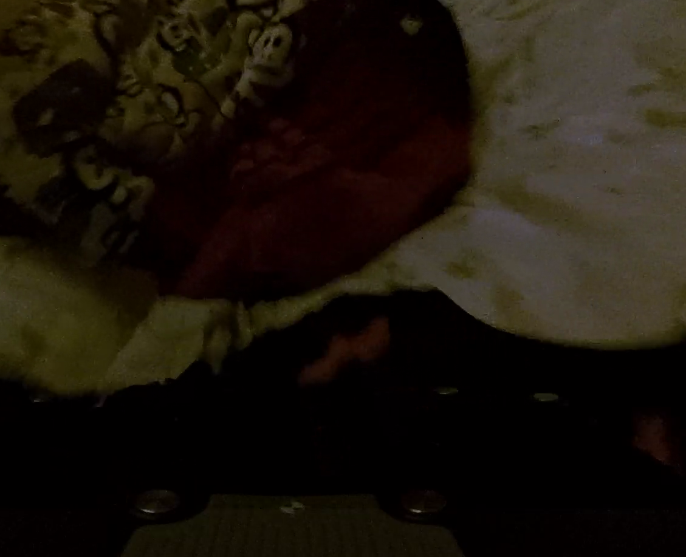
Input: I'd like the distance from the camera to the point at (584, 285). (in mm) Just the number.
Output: 261
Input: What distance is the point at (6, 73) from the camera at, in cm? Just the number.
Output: 29.7
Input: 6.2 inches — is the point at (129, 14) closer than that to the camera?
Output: no
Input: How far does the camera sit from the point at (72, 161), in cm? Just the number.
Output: 34.7
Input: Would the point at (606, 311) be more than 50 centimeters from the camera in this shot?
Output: no
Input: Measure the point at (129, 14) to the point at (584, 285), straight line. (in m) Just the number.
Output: 0.466
